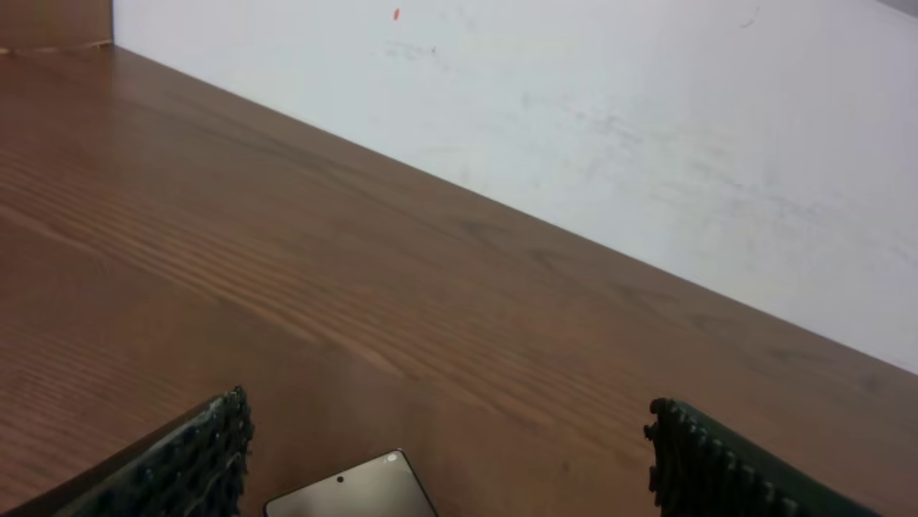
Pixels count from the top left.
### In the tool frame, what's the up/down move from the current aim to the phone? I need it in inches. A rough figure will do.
down 5

